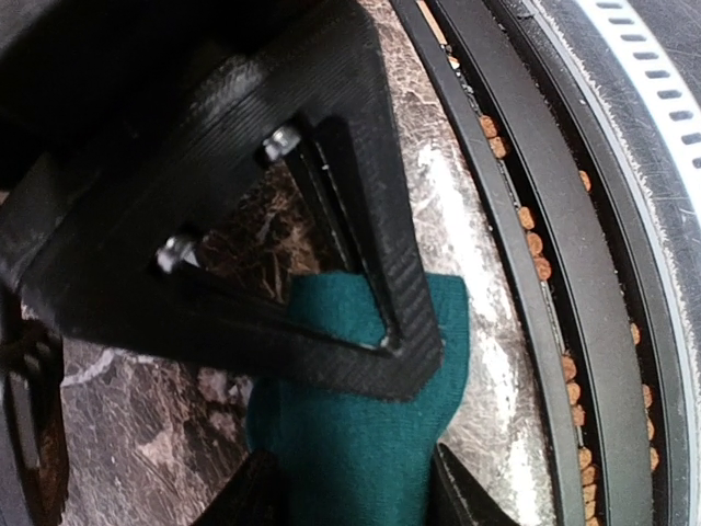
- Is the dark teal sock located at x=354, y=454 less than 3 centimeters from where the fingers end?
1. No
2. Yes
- 2. Yes
